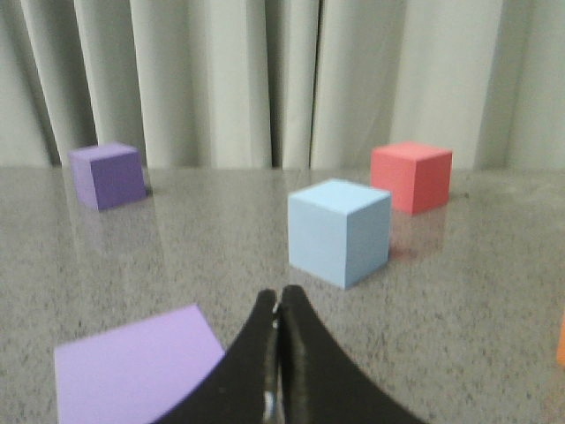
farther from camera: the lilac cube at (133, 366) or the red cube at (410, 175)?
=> red cube
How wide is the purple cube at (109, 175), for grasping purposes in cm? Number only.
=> 8.2
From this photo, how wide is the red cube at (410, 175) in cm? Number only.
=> 8.5
